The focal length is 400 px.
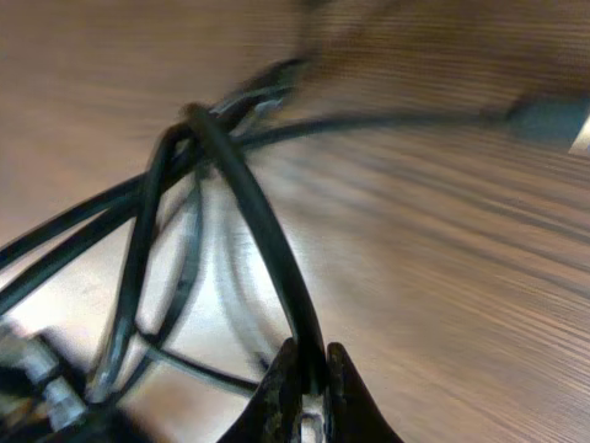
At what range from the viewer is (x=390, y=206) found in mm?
184

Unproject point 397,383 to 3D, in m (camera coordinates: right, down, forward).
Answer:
(0.053, 0.083, 0.201)

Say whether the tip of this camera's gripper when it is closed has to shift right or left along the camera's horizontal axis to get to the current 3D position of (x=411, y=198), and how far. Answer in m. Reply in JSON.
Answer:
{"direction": "right", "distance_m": 0.047}

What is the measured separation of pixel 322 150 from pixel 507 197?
91mm

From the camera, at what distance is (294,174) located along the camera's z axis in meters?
0.220

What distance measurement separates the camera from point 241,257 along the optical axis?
25.5cm

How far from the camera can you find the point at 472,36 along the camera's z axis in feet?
0.480

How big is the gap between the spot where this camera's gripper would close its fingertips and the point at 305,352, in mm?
12

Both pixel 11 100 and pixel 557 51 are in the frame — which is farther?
pixel 11 100

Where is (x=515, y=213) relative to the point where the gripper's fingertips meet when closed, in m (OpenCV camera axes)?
(0.079, -0.038, 0.053)

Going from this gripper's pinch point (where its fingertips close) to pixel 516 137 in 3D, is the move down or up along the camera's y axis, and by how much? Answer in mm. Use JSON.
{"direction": "up", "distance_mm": 66}

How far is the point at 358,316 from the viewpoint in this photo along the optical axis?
0.210 metres

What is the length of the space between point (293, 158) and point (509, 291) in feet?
0.408

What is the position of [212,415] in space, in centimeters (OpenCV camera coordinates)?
(-6.9, 16.1, 33.5)

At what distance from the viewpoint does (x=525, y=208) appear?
145 mm

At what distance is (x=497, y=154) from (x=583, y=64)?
39 mm

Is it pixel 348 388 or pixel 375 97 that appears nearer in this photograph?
pixel 348 388

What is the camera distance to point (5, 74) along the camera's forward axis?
19.43 inches

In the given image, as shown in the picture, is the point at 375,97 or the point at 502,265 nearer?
the point at 502,265

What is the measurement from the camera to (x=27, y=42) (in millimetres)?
433

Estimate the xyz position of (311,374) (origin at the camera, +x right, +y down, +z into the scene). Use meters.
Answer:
(0.004, 0.032, 0.083)

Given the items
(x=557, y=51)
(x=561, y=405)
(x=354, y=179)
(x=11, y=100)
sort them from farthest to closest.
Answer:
(x=11, y=100), (x=354, y=179), (x=561, y=405), (x=557, y=51)

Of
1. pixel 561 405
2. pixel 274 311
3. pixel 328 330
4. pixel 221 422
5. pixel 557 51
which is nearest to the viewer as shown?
pixel 557 51

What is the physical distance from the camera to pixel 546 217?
141 mm

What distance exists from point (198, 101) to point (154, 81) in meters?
0.054

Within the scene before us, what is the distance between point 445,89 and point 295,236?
0.112m

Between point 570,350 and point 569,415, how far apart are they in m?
0.028
